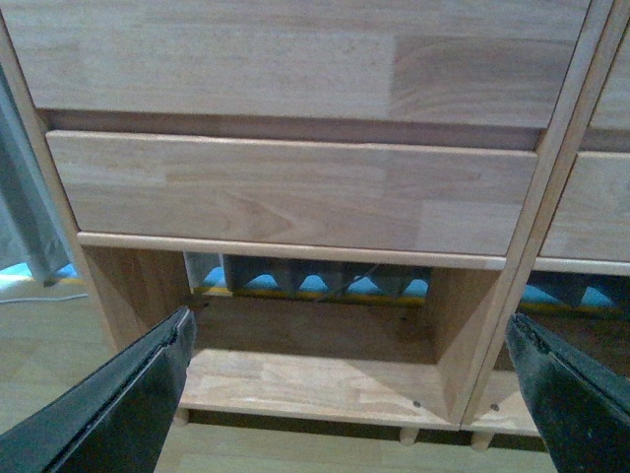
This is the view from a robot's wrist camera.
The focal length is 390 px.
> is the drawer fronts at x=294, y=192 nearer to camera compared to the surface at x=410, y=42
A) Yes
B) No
B)
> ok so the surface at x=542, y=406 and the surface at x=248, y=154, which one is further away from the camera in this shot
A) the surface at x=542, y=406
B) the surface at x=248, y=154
B)
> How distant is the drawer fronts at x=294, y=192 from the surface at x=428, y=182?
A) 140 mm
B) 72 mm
A)
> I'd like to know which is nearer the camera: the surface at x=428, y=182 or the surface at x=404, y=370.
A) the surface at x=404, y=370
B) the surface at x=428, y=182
B)
